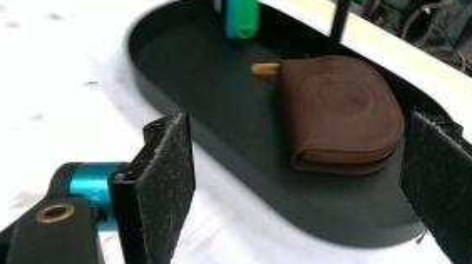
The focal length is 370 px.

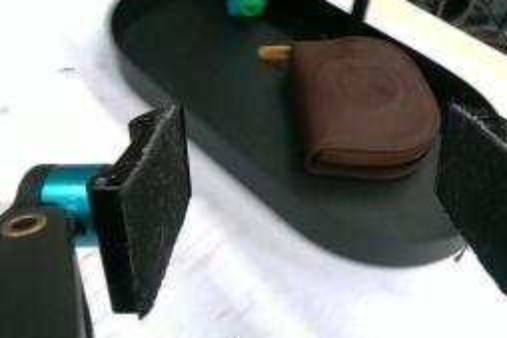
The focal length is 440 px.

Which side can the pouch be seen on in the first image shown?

right

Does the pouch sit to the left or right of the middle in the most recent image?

right

